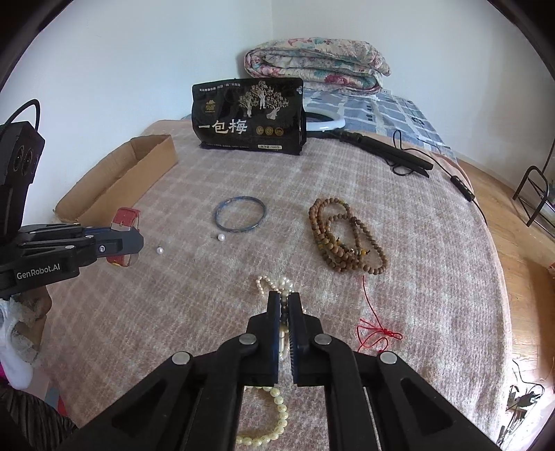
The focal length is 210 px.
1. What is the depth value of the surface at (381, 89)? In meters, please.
0.772 meters
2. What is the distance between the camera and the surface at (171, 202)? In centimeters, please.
30.6 centimeters
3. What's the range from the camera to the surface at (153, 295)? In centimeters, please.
20.4 centimeters
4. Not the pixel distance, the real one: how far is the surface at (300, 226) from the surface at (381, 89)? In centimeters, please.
101.8 centimeters
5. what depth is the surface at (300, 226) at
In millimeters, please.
261 millimeters
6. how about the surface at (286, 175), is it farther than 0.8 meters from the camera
nope
